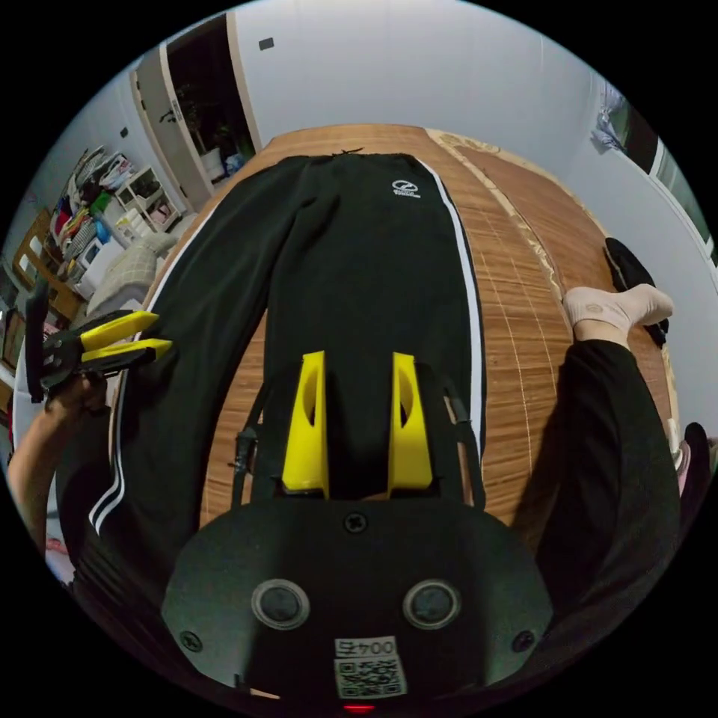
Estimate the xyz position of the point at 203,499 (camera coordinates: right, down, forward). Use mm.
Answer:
(-216, 184, 201)

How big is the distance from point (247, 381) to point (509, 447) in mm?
357

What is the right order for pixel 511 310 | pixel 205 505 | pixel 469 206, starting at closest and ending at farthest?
pixel 205 505
pixel 511 310
pixel 469 206

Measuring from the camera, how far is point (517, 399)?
0.239m

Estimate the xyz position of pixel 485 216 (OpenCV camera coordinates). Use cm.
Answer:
(29.8, -35.5, 37.1)

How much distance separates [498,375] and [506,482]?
143 mm

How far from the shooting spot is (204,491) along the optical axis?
8.10 inches

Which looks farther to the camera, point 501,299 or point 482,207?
point 482,207

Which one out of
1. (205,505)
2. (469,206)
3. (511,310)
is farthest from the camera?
(469,206)

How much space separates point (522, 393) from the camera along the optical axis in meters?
0.241

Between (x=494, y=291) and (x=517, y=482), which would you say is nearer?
(x=517, y=482)

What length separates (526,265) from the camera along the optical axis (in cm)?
31.8

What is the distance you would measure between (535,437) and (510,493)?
0.281ft

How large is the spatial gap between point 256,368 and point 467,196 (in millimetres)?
638

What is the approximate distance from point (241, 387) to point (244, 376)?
15mm

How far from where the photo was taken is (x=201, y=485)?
0.677ft

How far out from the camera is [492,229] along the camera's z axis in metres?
0.353

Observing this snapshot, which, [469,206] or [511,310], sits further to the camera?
[469,206]

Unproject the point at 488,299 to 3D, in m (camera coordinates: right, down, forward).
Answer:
(0.204, -0.105, 0.289)

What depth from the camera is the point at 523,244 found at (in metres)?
0.342

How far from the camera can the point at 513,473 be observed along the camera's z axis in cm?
20.7

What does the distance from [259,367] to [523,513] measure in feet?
1.345

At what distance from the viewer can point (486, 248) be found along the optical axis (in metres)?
0.329
